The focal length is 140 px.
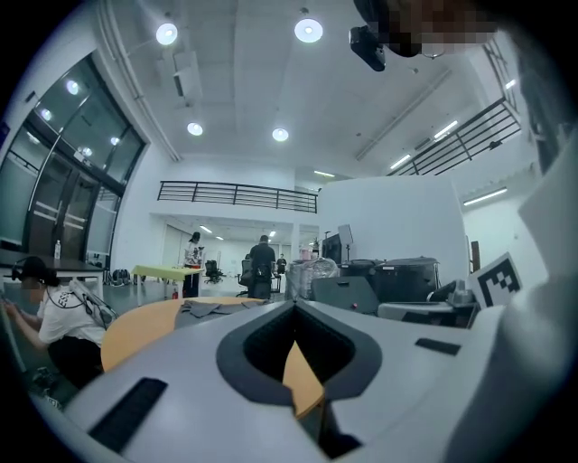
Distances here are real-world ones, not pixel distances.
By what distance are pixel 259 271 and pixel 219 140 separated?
5.580 m

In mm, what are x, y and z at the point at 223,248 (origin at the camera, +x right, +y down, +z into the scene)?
(-4195, 959, 7892)

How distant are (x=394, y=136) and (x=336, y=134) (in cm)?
259.3

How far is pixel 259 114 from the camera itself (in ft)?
12.670

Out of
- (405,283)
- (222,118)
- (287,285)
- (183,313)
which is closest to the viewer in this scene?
(183,313)

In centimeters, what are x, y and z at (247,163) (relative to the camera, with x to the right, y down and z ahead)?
(-177.5, -277.4, 496.3)

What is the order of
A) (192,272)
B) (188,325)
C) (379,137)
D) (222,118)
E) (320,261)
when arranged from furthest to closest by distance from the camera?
(379,137), (222,118), (192,272), (320,261), (188,325)

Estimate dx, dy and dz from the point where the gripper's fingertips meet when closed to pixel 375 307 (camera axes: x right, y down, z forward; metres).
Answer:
(0.598, 0.485, 0.718)

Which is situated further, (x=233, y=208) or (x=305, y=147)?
(x=305, y=147)

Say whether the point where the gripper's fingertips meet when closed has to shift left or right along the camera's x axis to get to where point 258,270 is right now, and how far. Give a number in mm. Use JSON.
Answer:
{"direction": "left", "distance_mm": 518}

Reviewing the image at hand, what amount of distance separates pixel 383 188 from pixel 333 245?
5.223 ft

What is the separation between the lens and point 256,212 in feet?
14.704

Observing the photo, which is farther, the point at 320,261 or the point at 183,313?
the point at 320,261

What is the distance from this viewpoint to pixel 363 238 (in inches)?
103.07

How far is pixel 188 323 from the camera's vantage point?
454mm

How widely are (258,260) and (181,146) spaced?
5916 mm

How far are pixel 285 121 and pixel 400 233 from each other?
5100mm

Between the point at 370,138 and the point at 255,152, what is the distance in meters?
4.874

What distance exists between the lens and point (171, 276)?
174.9 centimetres

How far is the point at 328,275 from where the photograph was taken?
1433 millimetres

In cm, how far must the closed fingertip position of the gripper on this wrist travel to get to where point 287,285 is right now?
170.5

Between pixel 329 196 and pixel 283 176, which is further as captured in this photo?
pixel 283 176

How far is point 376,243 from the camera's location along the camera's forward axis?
89.65 inches

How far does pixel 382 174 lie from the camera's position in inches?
249.71

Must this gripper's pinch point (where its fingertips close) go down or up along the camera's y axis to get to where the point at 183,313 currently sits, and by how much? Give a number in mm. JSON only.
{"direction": "down", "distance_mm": 362}

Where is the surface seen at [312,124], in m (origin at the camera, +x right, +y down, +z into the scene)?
(0.763, -4.049, 4.287)

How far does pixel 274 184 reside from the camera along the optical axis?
502.5cm
